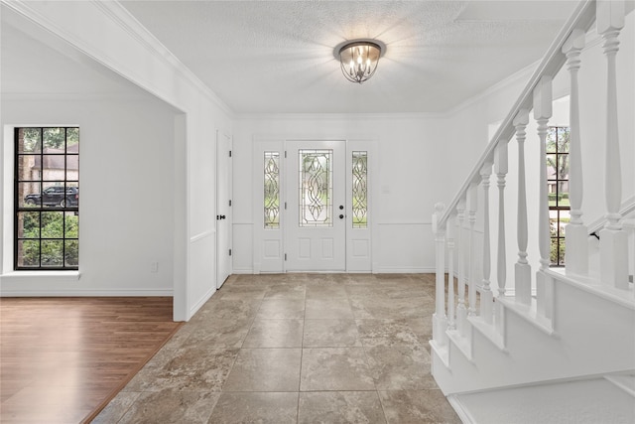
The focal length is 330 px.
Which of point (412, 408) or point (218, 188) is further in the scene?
point (218, 188)

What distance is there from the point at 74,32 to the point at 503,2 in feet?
8.83

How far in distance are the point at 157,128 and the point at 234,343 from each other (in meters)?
2.79

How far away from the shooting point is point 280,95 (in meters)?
4.12

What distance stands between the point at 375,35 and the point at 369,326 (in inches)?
100

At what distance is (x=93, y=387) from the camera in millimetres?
2168

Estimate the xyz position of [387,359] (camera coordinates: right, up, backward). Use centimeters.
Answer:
(53, -113, -249)

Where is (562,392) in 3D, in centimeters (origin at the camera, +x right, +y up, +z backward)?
(84, -62, -113)

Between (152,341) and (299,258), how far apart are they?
2609mm

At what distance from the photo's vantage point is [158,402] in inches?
79.0

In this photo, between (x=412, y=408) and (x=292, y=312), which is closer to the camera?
(x=412, y=408)

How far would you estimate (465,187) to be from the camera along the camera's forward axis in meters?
1.80

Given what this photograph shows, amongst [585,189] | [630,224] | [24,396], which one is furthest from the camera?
[585,189]

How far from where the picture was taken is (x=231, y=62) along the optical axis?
3.07 m

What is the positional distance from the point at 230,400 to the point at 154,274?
262 cm

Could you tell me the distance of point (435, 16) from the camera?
231cm

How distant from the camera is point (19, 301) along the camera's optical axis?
3.88m

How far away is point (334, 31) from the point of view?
2512 mm

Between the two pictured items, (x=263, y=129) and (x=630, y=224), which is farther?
(x=263, y=129)

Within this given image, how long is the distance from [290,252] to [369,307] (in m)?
1.86

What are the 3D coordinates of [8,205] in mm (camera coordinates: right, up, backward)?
(-3805, 86, -4031)

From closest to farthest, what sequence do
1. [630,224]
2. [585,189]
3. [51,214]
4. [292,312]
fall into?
1. [630,224]
2. [585,189]
3. [292,312]
4. [51,214]

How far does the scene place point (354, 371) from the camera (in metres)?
2.33
